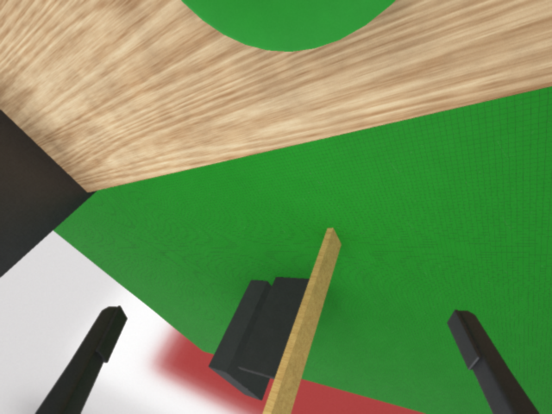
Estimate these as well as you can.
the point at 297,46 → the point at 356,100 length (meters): 0.08
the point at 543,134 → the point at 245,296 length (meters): 2.22
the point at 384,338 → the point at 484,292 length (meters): 1.10
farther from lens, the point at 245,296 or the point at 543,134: point at 245,296
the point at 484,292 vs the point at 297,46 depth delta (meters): 1.46
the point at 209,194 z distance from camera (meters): 2.05
